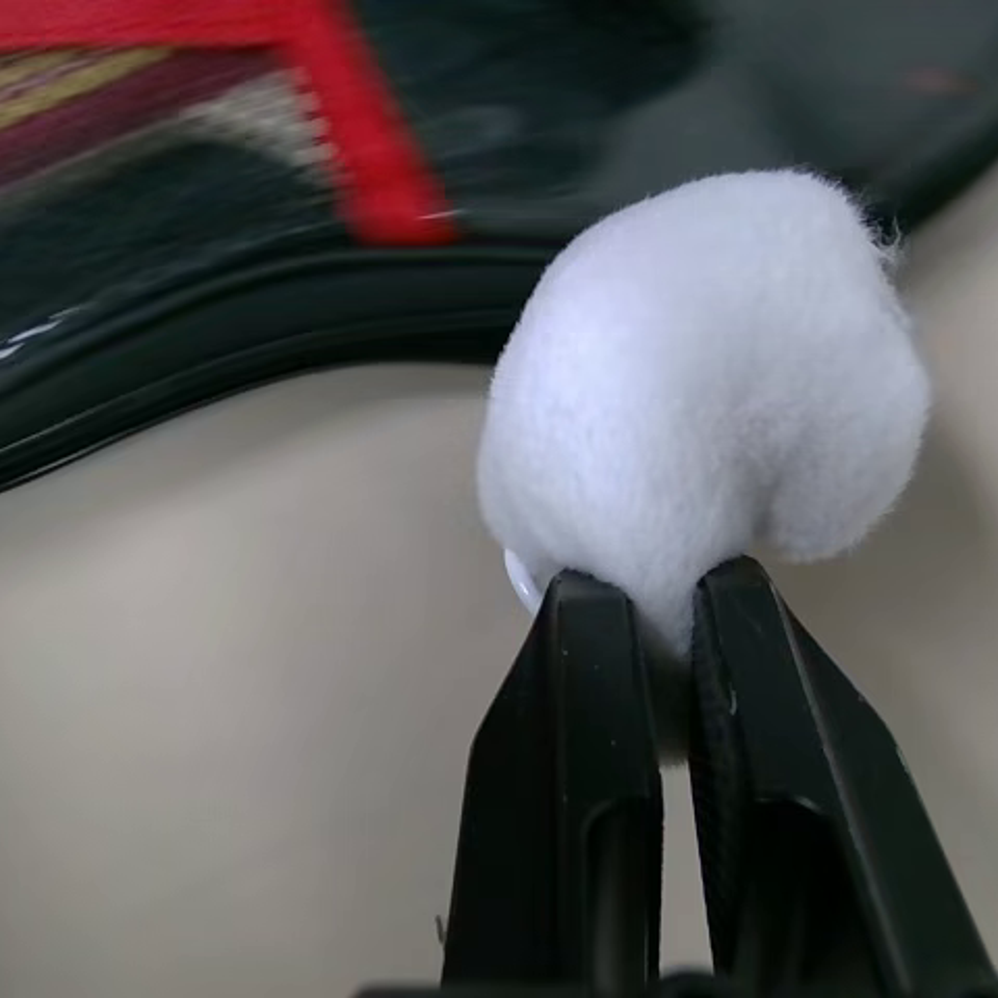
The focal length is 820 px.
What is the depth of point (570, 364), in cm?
8.0
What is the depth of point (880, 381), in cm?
8.4
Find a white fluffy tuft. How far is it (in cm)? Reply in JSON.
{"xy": [710, 394], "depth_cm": 7.8}
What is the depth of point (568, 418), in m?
0.079
